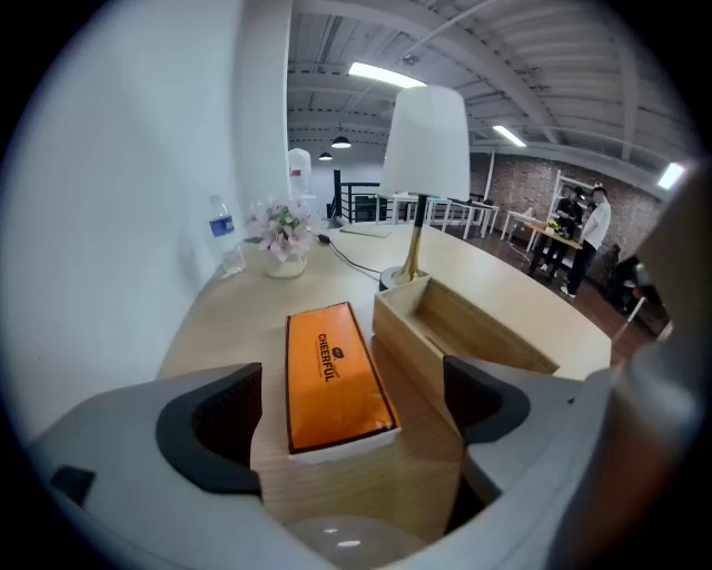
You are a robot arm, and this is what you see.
need distance the surface at x=211, y=281 to the container at x=415, y=342
Answer: Approximately 19.9 inches.
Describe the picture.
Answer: A gripper reaches over a light wooden table holding an orange pack, an open wooden box, a lamp, a flower pot and a plastic bottle, with people and white tables in the room behind.
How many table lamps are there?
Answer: One table lamp.
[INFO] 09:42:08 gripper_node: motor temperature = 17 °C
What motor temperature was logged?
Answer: 17 °C
For this image, is the container at x=415, y=342 less than 10 inches away from the camera? Reply YES or NO.
Answer: YES.
